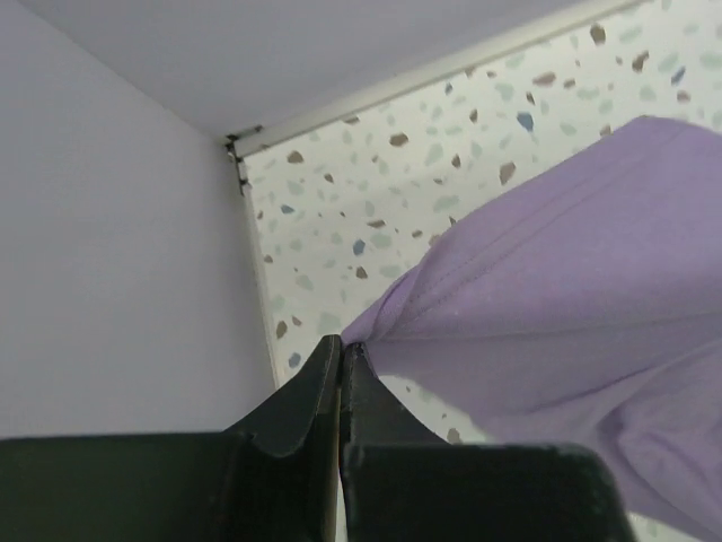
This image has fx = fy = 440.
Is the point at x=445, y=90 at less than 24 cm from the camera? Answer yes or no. No.
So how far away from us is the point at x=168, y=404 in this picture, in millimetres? 335 mm.
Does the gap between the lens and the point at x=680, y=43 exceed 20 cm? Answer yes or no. Yes.
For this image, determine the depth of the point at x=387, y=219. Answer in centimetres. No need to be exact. 44 cm.
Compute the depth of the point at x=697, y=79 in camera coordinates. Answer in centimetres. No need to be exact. 38 cm.
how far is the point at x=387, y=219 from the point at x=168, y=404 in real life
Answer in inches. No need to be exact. 10 in.
